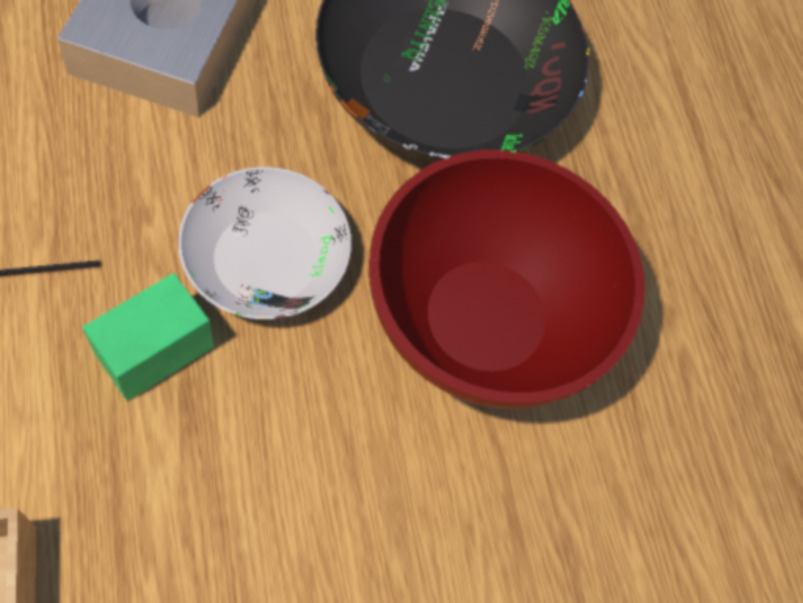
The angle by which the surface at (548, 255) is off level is 49°.
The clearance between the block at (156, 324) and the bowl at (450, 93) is 129 millimeters.
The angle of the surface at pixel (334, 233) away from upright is 38°.
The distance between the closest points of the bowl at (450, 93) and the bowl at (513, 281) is 9 millimeters.
